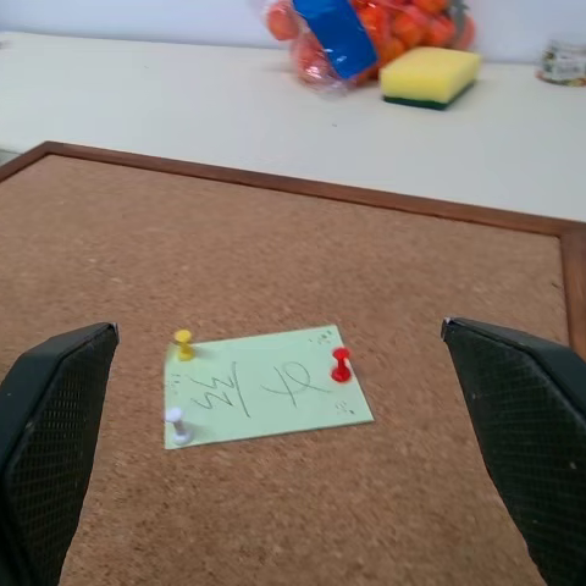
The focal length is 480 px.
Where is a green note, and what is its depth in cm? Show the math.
Position in the image: (259, 385)
Edge pixels: (165, 397), (330, 375)
Apparent size = √((330 - 165)² + (397 - 375)²) = 166 px
Actual size ≈ 6.4 cm
Distance = focal length × actual size / apparent size = 480 × 6.4 / 166 = 18.5 cm
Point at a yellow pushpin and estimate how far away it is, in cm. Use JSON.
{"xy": [183, 336], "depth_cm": 19.5}
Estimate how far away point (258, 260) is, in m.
0.251
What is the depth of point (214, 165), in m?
0.339
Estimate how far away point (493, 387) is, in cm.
8.2
